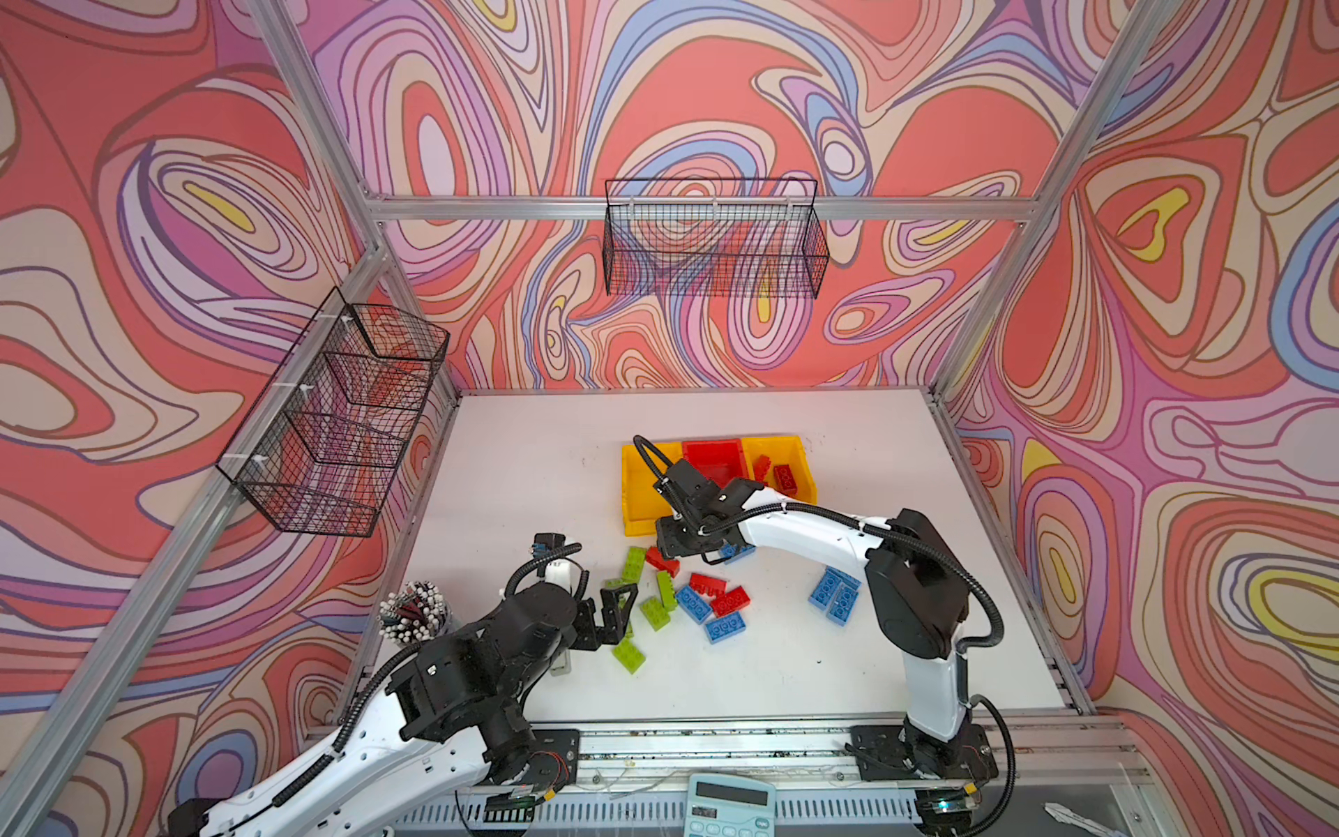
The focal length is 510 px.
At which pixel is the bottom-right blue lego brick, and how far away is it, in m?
(841, 607), 0.883 m
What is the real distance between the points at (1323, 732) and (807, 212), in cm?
92.0
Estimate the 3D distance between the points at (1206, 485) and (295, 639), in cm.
125.7
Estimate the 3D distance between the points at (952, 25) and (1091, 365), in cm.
56.3
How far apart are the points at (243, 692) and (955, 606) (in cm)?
85.8
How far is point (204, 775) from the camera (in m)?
0.59
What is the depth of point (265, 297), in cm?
71.6
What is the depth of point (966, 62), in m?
0.79
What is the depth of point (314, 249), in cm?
81.1
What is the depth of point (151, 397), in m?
0.55
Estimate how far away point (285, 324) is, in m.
0.75
